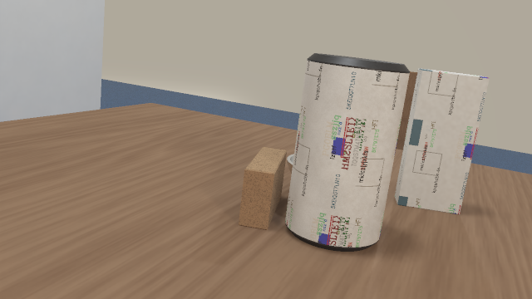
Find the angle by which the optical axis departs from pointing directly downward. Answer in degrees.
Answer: approximately 77°
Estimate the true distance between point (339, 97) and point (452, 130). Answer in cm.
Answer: approximately 16.0 centimeters
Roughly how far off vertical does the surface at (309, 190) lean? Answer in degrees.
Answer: approximately 0°
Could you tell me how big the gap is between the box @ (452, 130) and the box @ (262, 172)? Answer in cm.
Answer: approximately 10.4 centimeters
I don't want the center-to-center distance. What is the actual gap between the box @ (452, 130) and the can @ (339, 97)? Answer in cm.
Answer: approximately 7.4 centimeters
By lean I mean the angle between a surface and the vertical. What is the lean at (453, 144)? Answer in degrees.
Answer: approximately 0°
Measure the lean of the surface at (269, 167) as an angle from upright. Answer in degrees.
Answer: approximately 90°
